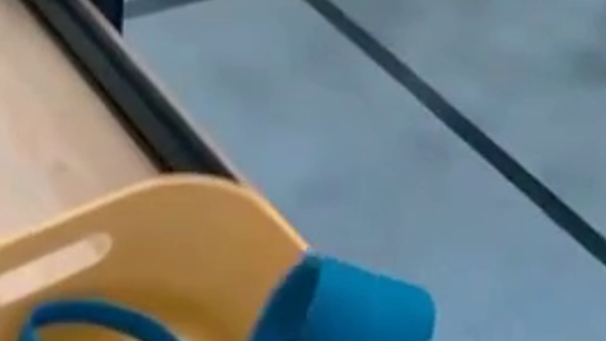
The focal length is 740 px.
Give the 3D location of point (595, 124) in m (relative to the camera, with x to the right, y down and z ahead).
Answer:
(0.760, -0.114, 2.000)

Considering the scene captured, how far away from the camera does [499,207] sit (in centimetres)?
169.3

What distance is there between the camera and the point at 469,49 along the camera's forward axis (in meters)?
2.110

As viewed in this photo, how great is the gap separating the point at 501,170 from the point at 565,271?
11.81 inches

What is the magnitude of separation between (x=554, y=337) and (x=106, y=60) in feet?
4.196

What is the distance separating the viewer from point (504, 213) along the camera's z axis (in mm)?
1679

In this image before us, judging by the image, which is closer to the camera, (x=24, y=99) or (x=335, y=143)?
(x=24, y=99)

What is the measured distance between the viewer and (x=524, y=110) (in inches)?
77.48

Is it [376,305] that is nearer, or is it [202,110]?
[376,305]

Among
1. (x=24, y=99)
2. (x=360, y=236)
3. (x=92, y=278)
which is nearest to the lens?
(x=92, y=278)

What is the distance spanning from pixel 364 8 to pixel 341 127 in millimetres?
522

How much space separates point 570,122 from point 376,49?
53.7 centimetres

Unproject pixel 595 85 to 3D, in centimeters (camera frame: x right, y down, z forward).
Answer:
(80.6, -22.8, 213.4)

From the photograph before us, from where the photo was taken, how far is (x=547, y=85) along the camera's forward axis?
2.078m

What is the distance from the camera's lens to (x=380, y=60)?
1.987 m

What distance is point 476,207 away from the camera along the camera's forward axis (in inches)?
65.95

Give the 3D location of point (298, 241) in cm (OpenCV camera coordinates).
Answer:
(-0.2, 2.5, 25.9)

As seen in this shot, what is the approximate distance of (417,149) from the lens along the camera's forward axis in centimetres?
176.1

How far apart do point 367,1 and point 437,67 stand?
1.005 ft

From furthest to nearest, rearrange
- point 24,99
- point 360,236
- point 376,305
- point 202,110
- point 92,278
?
point 202,110 > point 360,236 > point 24,99 > point 92,278 > point 376,305

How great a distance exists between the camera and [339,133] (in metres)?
1.736

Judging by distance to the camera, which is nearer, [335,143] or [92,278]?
[92,278]

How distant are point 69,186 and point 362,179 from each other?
4.314 ft
